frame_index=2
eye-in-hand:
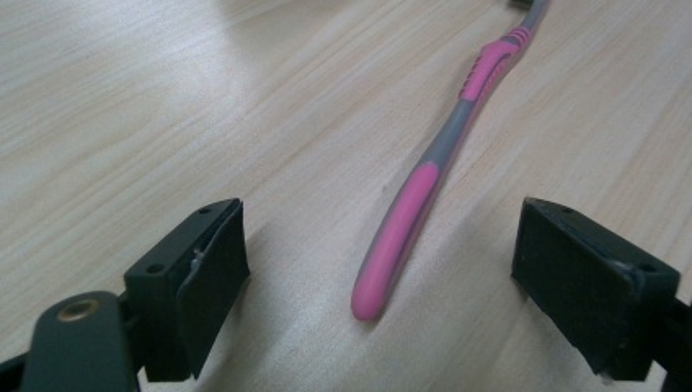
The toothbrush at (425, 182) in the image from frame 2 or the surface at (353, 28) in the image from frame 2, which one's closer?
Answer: the toothbrush at (425, 182) in the image from frame 2
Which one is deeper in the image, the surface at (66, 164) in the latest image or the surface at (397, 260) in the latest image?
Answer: the surface at (66, 164) in the latest image
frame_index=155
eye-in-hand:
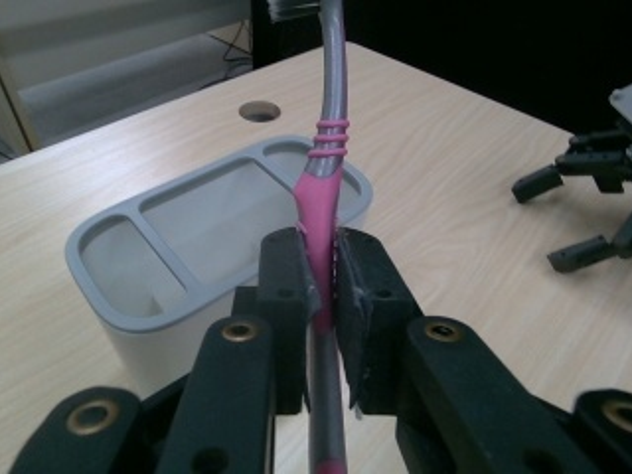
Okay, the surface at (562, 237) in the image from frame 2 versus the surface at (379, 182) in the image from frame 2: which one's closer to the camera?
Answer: the surface at (562, 237) in the image from frame 2
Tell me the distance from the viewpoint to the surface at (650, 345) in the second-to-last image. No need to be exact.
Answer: roughly 0.06 m
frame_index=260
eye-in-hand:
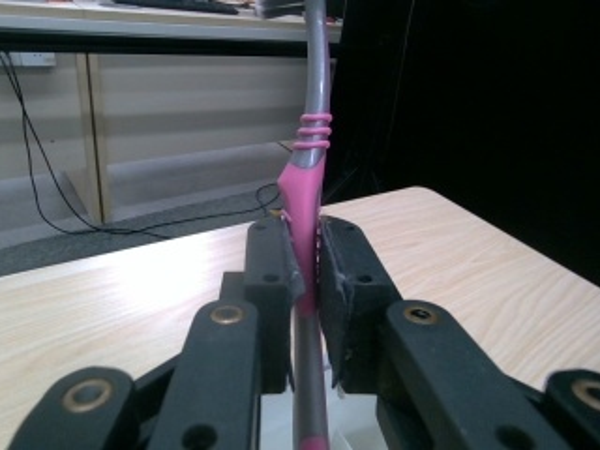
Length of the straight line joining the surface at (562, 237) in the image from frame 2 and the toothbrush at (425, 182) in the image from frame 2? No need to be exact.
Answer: roughly 0.04 m
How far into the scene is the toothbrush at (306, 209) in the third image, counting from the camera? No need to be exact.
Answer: roughly 0.11 m
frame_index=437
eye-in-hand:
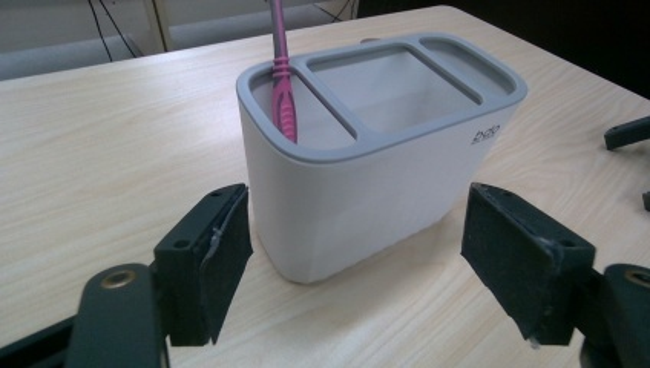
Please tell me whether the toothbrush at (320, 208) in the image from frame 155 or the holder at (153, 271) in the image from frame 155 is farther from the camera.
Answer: the holder
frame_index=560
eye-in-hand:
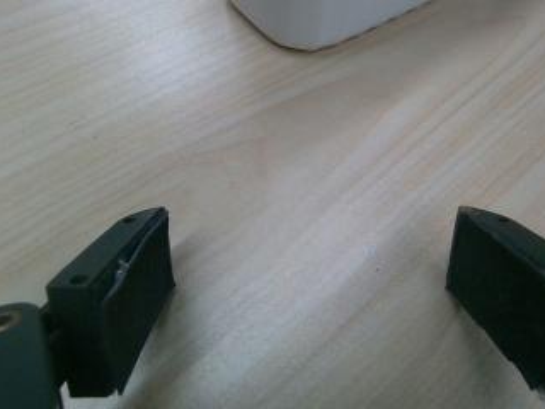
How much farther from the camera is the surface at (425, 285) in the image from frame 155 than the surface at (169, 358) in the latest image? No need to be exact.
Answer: 0.25 m
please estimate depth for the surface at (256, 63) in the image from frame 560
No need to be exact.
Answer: roughly 0.15 m
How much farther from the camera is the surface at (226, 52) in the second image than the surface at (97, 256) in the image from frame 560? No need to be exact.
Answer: 2.09 m
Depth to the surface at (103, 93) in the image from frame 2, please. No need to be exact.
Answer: roughly 0.14 m
